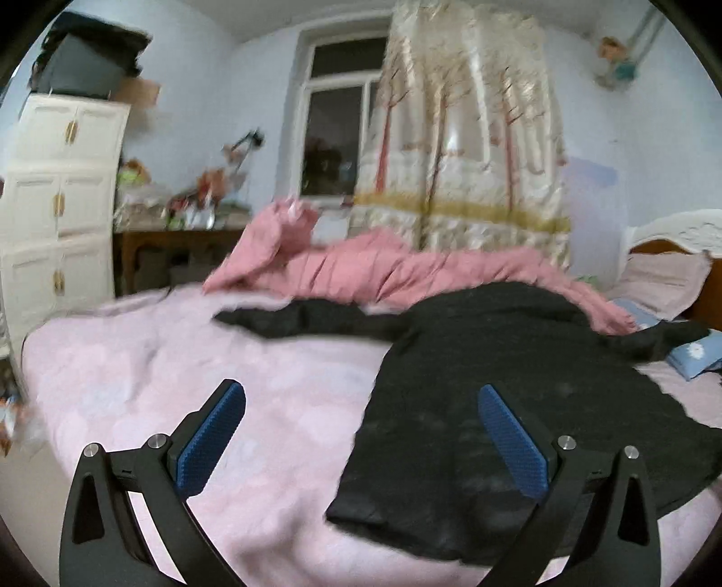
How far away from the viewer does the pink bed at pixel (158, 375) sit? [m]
~0.309 m
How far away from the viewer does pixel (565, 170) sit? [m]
~1.085 m
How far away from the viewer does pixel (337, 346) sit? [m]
~0.503 m
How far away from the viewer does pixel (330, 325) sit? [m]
~0.522 m
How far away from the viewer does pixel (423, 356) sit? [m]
~0.437 m
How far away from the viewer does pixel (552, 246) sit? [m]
~1.172 m
